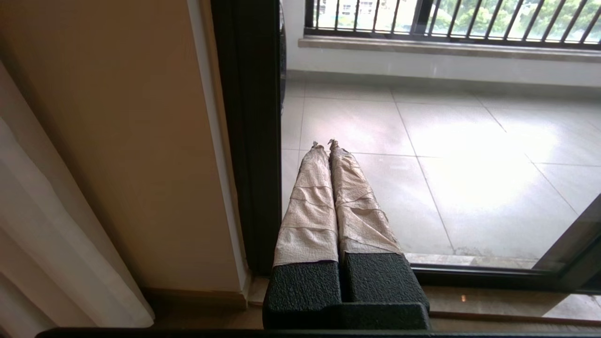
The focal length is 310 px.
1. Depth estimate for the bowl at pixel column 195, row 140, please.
Not in the image
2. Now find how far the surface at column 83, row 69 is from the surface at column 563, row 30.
8.5 ft
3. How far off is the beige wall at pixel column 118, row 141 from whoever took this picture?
1.5 ft
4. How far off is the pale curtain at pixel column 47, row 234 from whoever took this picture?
1.3 ft
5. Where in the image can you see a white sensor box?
Not in this picture
